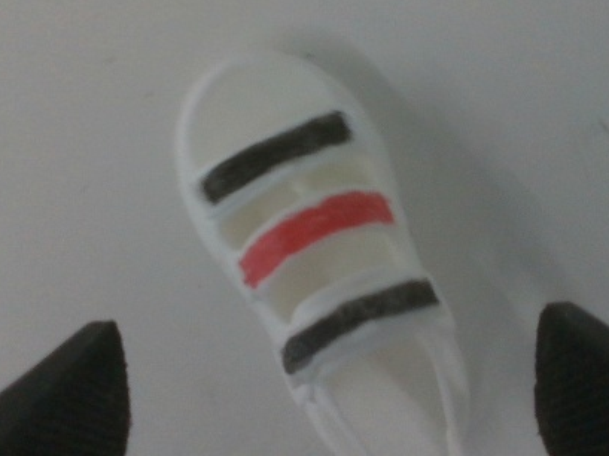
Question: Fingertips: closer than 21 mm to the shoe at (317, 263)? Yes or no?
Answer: no

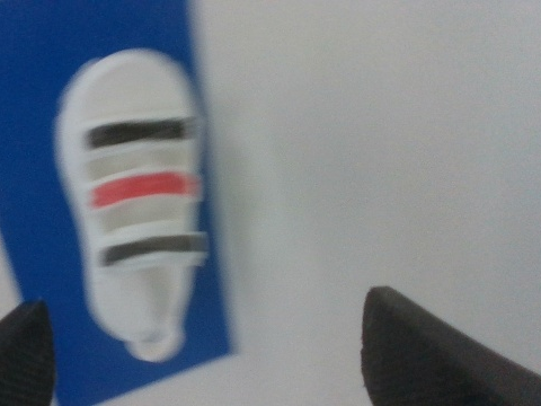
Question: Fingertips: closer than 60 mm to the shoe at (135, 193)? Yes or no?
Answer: no

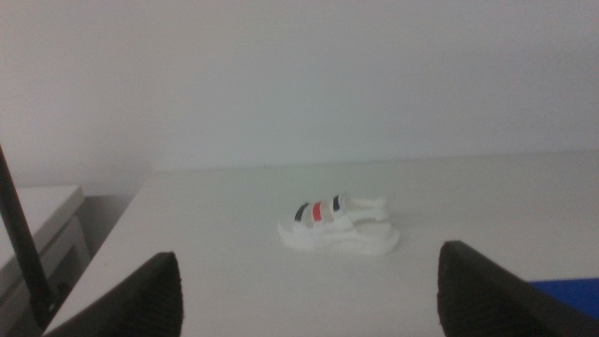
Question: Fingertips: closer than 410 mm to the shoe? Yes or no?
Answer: yes

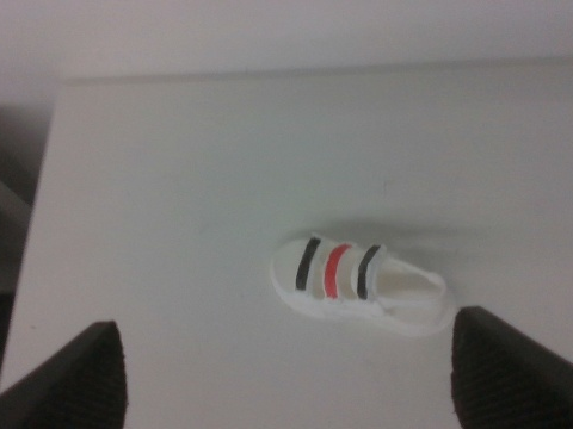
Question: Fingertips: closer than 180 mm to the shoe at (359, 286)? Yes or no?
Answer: no

